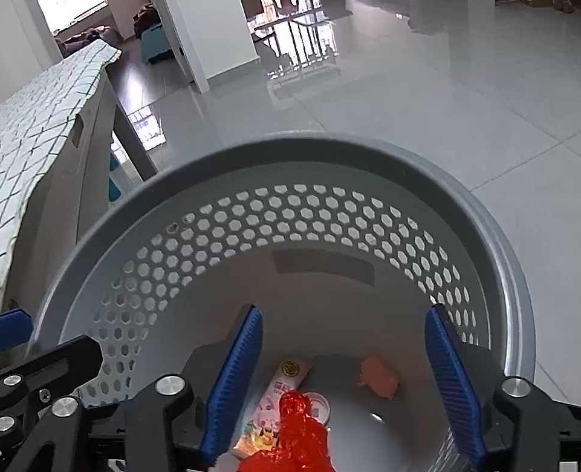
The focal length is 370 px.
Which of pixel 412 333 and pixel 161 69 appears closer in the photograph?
pixel 412 333

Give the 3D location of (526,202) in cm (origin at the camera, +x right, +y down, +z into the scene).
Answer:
(74.6, -10.6, 101.0)

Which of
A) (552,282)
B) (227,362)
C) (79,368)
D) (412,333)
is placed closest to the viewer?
(227,362)

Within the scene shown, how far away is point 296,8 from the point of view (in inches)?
128.84

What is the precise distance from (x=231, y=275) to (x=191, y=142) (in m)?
1.653

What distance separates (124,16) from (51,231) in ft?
19.279

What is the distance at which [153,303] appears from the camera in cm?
27.2

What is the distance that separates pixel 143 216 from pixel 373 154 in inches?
6.30

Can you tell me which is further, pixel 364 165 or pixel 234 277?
pixel 234 277

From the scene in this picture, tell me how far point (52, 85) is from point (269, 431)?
2.406 ft

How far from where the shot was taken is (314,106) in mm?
1722

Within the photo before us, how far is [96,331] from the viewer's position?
0.223 m

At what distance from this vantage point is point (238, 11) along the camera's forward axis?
1.968 m

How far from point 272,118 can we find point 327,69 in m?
0.552

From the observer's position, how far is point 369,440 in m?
0.319

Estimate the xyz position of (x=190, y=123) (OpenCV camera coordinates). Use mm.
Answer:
(-575, -625, 1980)

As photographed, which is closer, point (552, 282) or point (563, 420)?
point (563, 420)

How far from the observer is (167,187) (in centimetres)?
24.9

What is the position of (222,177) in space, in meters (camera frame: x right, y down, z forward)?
(-0.049, -0.041, 0.257)

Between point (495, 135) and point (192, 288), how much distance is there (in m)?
1.371

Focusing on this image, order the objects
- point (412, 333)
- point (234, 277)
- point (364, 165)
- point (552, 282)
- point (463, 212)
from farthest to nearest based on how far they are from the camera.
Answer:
point (552, 282)
point (234, 277)
point (412, 333)
point (364, 165)
point (463, 212)

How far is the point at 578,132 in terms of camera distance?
1.140 metres

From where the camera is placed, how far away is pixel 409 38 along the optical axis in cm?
209.3
